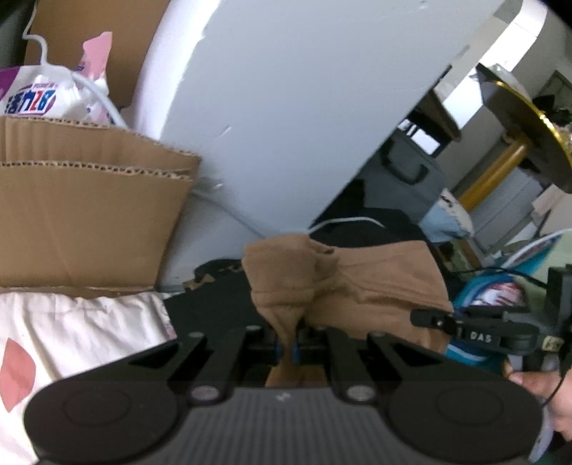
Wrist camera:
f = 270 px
Of the cardboard box at <89, 215> and the black cloth at <214, 297>, the one sitting further away is the black cloth.
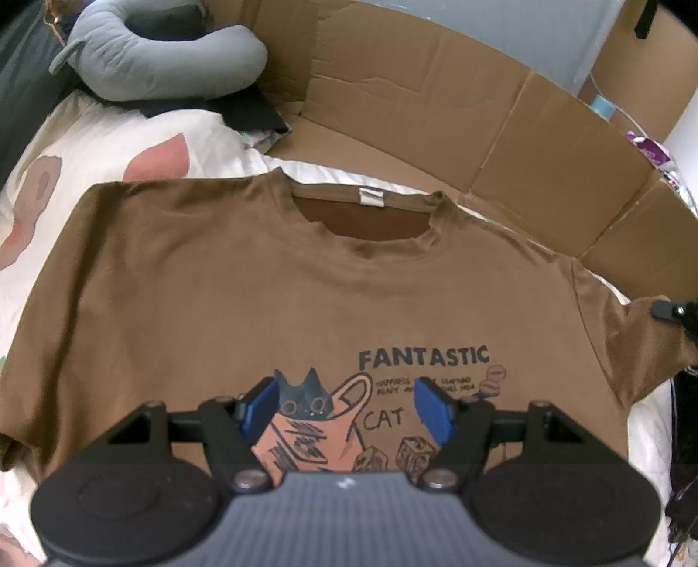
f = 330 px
Of point <212, 370> and point <392, 221>, the one sitting further away is point <392, 221>.
